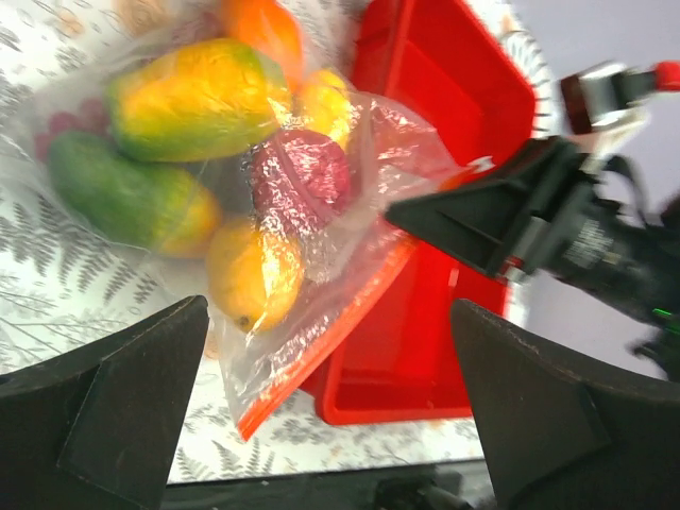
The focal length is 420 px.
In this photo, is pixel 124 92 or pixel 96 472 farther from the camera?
pixel 124 92

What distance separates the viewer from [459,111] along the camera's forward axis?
1.859ft

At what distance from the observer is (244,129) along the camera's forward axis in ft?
0.773

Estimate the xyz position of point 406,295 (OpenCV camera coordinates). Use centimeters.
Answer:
(9.2, 4.5, 51.3)

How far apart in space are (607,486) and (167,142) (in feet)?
0.755

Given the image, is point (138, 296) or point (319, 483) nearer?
point (138, 296)

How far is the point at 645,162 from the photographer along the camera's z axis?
2.409 feet

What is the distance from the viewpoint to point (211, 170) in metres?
0.256

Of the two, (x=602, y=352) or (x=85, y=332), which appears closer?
(x=85, y=332)

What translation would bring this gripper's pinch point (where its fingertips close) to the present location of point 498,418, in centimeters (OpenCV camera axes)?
(4.5, 2.3, -4.2)

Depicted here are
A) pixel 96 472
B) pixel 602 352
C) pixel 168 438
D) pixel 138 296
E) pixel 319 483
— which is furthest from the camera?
pixel 602 352

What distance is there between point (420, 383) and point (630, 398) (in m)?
0.502

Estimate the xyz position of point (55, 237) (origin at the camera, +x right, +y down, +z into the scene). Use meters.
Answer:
(-0.180, -0.014, 0.269)

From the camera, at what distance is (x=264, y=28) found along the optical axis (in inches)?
11.08

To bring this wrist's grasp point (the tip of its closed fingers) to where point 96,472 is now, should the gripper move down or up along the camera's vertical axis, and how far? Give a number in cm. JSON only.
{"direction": "down", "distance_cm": 2.4}

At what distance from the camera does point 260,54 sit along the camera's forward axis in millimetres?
245

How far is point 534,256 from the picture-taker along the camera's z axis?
0.263m

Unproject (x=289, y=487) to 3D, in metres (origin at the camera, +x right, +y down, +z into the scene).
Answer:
(-0.042, 0.228, 0.413)

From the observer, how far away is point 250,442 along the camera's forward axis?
0.378m

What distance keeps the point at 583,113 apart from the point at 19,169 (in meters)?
0.359

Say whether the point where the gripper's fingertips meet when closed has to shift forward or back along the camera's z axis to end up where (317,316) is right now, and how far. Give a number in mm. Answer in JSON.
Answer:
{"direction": "forward", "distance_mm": 104}

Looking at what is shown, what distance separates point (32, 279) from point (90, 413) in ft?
0.765

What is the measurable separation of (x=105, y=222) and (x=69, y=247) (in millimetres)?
60

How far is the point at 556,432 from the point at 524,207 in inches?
8.35

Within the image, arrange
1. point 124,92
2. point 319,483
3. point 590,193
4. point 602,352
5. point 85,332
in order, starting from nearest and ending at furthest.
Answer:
point 124,92
point 590,193
point 85,332
point 319,483
point 602,352

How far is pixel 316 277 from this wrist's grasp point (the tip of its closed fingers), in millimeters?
113

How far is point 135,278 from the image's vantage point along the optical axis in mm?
304
